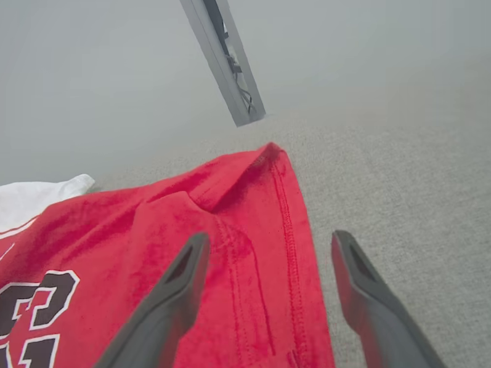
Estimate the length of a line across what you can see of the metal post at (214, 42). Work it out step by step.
Real size ≈ 7.5 cm
Edge pixels: (201, 49), (238, 32)
Size in pixels = √((238 − 201)² + (49 − 32)²) = 41 px
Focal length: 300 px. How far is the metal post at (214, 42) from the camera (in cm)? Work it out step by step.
Depth = focal length × real size / size in pixels = 300 × 7.5 / 41 = 54.9 cm
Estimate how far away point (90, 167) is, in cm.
71.5
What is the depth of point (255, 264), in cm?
18.4
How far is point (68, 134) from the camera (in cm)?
66.0
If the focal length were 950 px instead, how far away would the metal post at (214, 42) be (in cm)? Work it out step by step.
Depth = focal length × real size / size in pixels = 950 × 7.5 / 41 = 173.8 cm
